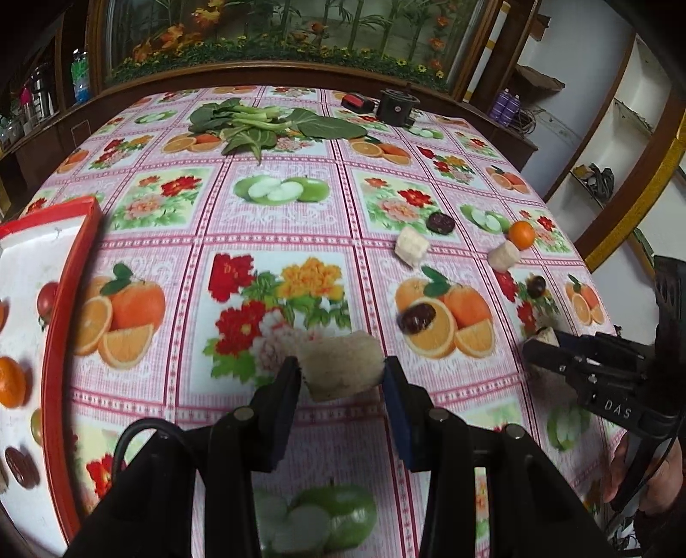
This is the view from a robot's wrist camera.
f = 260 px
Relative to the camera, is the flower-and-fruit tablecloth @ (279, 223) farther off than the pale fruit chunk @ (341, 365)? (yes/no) yes
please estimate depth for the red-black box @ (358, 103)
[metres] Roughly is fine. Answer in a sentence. It's about 0.38 metres away.
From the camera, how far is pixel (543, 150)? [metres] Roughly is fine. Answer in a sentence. It's 1.06 metres away.
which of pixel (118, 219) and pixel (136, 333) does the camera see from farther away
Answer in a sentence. Pixel (118, 219) is the farther one.
